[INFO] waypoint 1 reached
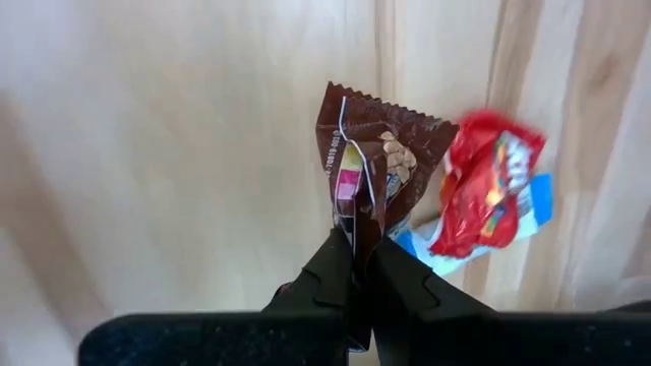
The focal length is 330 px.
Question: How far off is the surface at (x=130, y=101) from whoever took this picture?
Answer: 0.127 m

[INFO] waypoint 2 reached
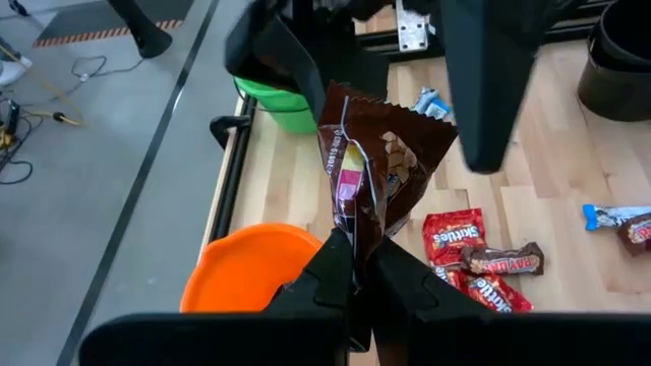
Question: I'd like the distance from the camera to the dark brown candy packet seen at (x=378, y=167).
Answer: 0.093 m

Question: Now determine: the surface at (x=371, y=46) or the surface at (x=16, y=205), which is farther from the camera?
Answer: the surface at (x=16, y=205)

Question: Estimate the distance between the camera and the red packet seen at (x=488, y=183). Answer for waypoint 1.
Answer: 0.147 m

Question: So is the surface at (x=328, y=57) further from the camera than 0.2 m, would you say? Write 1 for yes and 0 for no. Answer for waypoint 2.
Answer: 0

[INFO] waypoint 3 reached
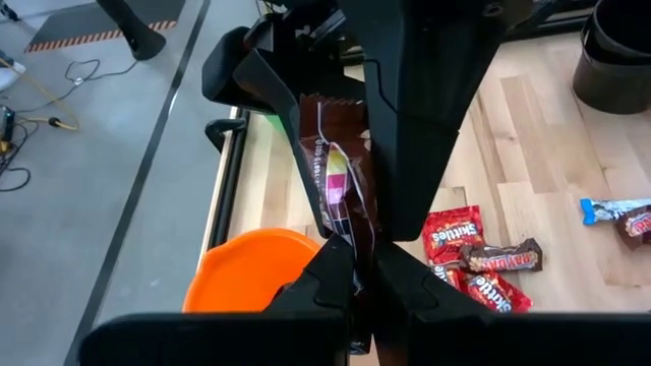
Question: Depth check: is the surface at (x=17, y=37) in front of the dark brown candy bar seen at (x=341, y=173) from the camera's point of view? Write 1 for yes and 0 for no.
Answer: 0

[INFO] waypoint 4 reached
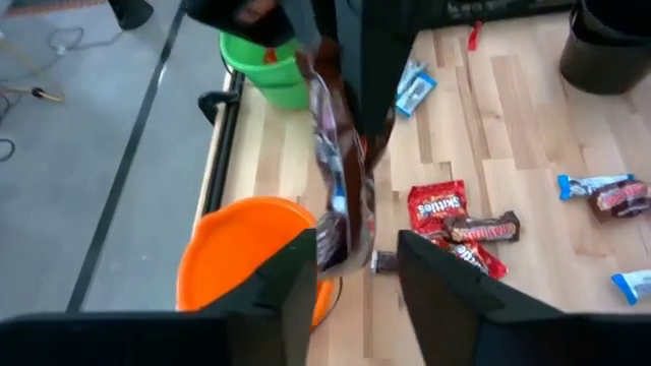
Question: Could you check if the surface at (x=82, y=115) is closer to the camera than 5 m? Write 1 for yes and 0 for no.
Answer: 1

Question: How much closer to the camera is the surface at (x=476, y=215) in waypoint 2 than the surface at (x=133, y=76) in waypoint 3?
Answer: 1.841 m

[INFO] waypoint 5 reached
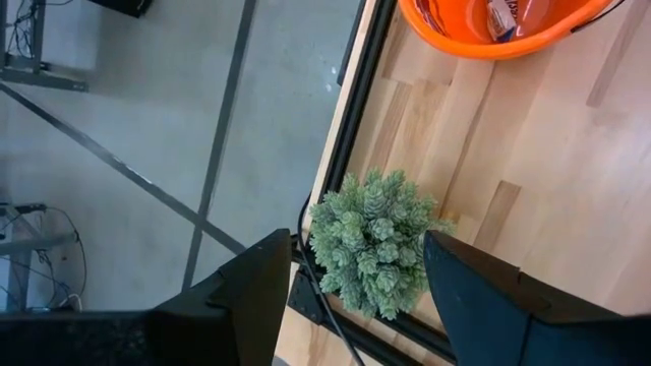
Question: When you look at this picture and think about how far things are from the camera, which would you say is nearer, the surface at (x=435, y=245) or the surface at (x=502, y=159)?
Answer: the surface at (x=435, y=245)

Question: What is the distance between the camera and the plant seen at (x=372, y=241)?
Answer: 0.319 m

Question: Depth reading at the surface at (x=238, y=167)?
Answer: 1.703 m

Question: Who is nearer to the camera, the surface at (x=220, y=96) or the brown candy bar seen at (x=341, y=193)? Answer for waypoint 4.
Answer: the brown candy bar seen at (x=341, y=193)

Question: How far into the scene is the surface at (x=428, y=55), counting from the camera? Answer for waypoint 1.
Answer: 0.144 m

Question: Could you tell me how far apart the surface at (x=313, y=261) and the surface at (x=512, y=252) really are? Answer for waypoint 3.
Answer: 0.393 m

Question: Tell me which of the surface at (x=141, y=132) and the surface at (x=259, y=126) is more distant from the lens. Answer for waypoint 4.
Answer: the surface at (x=141, y=132)

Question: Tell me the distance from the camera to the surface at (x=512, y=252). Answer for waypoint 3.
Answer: 0.396 m

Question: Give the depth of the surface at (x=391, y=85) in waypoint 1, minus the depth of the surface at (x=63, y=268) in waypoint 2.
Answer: -1.458 m

